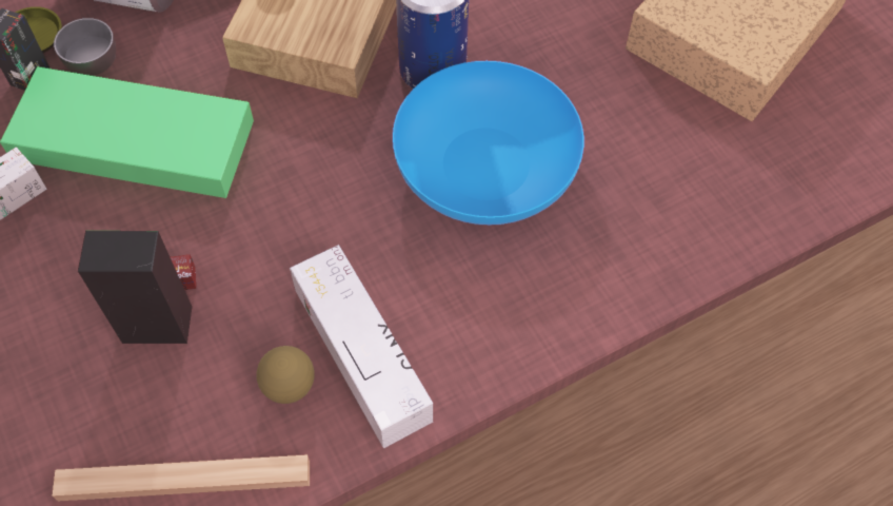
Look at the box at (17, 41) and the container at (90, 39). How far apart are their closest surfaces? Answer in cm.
1.2 centimeters
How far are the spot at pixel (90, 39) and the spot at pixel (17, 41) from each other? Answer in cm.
9.0 centimeters
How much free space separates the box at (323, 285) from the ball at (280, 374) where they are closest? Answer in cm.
2.0 centimeters
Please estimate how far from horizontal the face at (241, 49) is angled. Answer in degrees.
90 deg
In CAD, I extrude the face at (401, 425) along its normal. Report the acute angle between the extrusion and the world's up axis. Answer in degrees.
89 deg
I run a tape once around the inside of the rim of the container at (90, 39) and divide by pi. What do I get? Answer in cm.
5.4 centimeters
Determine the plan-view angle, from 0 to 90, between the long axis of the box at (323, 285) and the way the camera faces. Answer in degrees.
30 deg
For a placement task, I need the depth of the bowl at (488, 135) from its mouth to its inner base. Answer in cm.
4.4 centimeters
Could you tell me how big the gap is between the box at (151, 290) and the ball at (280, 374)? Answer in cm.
7.3 centimeters
